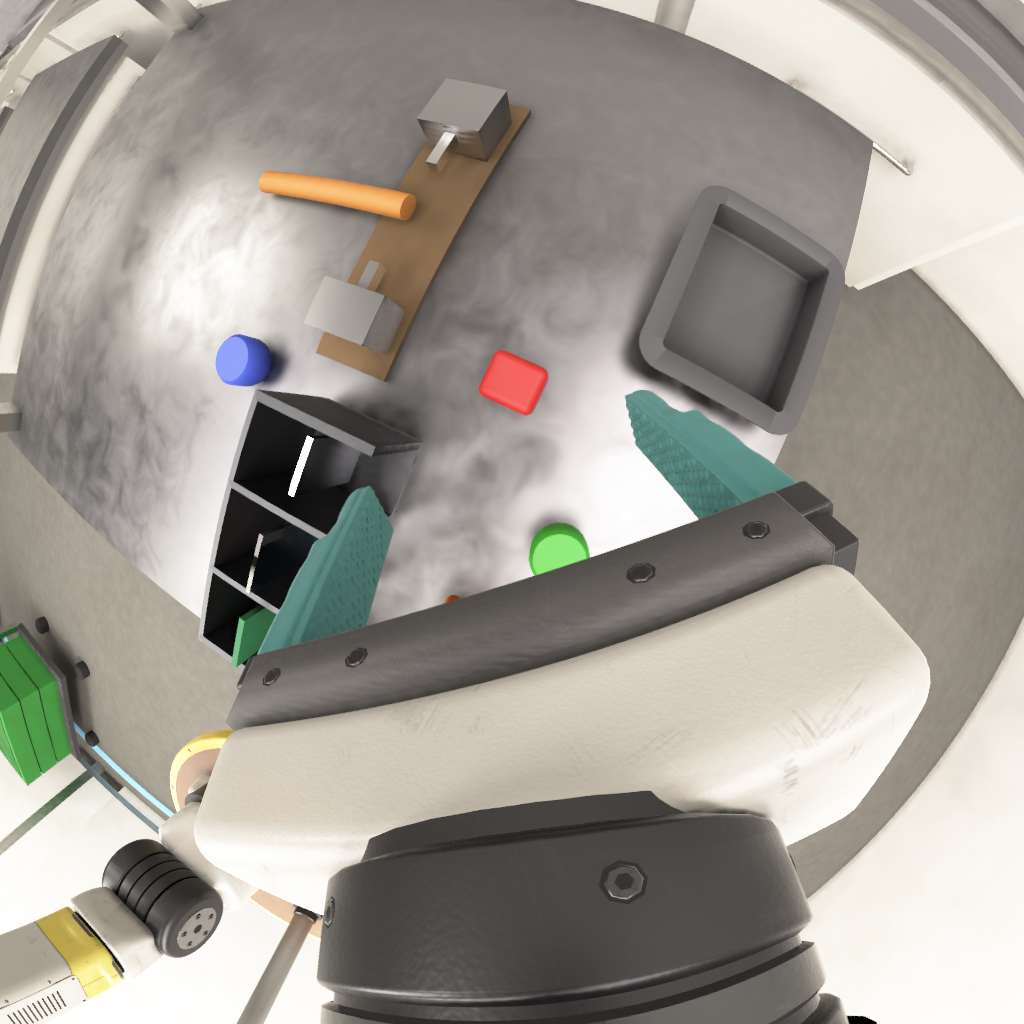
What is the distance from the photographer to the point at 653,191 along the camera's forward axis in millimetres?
382

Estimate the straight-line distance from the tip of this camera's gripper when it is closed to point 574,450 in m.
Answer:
0.267

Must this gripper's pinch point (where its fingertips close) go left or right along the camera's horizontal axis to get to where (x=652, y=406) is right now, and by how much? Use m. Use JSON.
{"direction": "right", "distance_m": 0.054}

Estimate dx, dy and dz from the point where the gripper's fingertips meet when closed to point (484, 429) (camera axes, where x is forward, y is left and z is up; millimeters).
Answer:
(260, 24, 63)

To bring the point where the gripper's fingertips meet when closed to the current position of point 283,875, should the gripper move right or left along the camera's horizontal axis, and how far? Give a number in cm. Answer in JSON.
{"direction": "left", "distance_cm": 2.8}

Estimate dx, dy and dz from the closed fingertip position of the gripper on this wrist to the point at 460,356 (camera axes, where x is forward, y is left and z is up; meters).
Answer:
(0.249, 0.048, 0.137)

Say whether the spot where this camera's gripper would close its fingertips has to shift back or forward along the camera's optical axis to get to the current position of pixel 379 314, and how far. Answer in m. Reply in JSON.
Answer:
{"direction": "forward", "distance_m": 0.187}

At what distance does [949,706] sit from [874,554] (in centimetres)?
110.7

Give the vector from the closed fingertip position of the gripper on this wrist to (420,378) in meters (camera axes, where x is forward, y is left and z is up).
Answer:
(0.256, 0.090, 0.117)

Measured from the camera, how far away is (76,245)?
1.453ft

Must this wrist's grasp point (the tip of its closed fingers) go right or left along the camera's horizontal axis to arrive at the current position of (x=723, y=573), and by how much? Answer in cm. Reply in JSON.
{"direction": "right", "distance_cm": 3.5}

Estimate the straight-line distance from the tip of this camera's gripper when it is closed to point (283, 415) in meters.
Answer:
0.286

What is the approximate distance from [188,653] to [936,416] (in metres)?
3.055

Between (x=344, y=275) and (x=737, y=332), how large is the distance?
424 mm

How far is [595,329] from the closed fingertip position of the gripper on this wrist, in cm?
29.6

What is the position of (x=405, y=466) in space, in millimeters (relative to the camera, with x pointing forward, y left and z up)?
(443, 107, 46)

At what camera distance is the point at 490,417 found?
17.40 inches

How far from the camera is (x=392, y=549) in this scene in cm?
47.5

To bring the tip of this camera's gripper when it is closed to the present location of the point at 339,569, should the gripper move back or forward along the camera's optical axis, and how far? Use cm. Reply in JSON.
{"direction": "back", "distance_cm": 4.8}

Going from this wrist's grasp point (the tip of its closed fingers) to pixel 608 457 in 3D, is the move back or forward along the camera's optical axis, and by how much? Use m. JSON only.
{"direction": "forward", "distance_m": 0.254}
